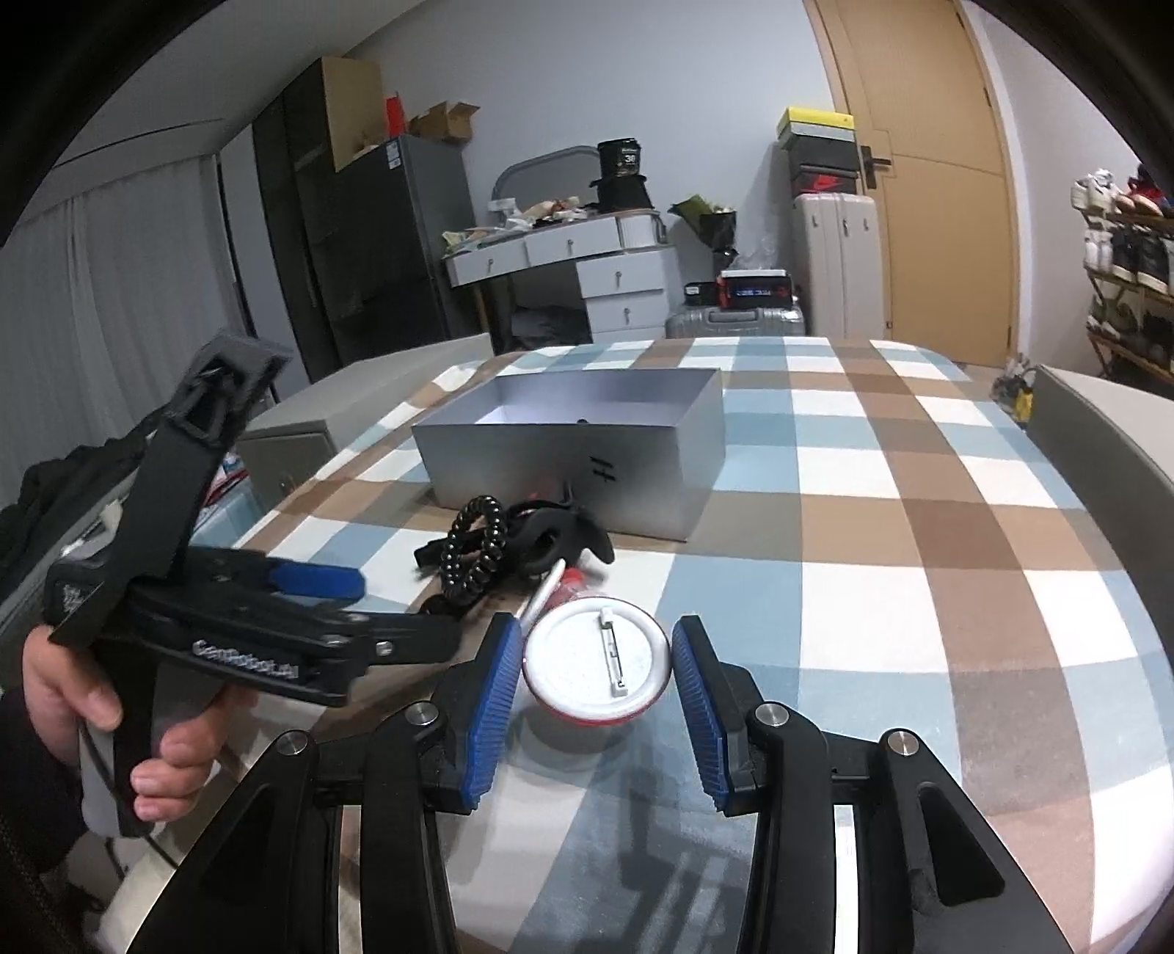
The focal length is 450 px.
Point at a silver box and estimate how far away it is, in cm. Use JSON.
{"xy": [573, 456], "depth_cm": 23.1}
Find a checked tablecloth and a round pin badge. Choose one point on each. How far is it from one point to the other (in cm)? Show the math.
Checked tablecloth: at (881, 588), depth ≈ 17.4 cm
Round pin badge: at (596, 665), depth ≈ 11.8 cm
Offset across the image ≈ 12.9 cm
Depth offset = 17.4 − 11.8 = 5.6 cm
Total distance = √(offset across the image² + depth offset²) = √(12.9² + 5.6²) = 14.1 cm
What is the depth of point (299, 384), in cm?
249.6
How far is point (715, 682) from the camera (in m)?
0.09
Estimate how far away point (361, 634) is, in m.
0.12
